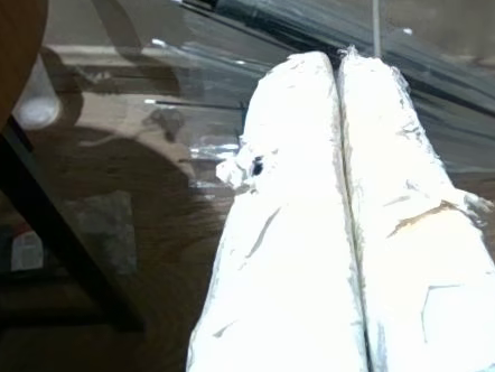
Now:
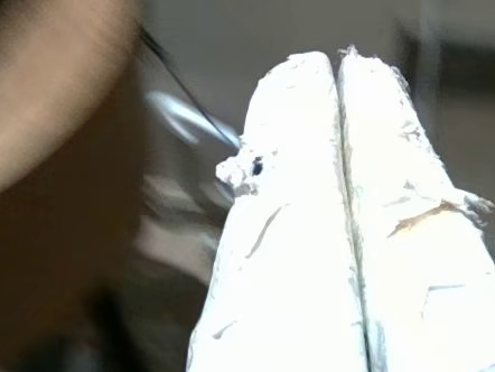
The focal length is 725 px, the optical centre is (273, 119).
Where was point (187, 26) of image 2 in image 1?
out of view
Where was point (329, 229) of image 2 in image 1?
on the gripper
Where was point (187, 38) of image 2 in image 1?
out of view
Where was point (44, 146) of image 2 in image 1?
out of view
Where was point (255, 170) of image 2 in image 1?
on the gripper
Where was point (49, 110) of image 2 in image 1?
out of view
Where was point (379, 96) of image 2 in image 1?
on the gripper
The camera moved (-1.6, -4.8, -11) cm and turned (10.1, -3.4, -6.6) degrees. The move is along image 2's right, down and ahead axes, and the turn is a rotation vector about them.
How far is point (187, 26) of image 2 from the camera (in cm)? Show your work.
Match in image 1: out of view, so can't triangulate
Depth by eye ≈ 80.3 cm
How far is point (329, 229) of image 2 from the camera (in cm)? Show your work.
Match in image 1: it moves with the camera, so can't triangulate
Depth by eye ≈ 8.4 cm
